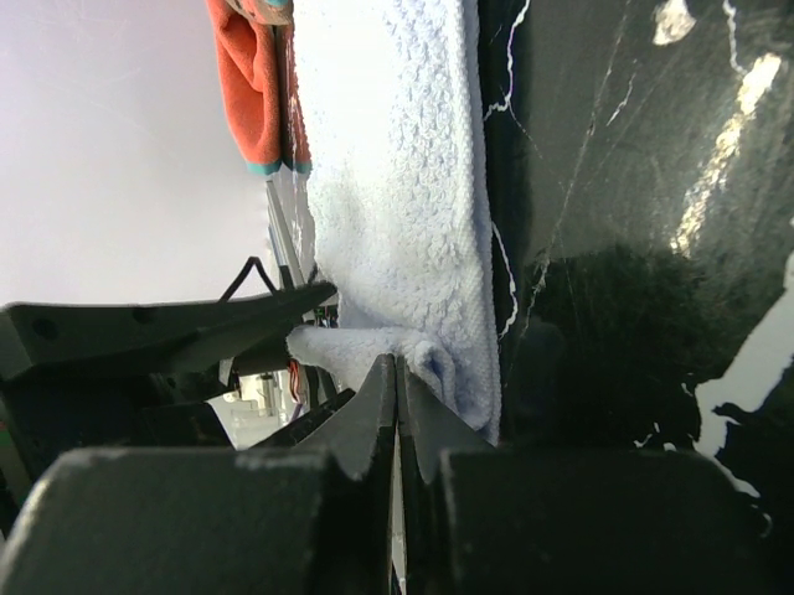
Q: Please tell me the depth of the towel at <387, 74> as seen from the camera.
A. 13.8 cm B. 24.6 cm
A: A.
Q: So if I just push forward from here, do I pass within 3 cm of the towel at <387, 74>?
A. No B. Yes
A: A.
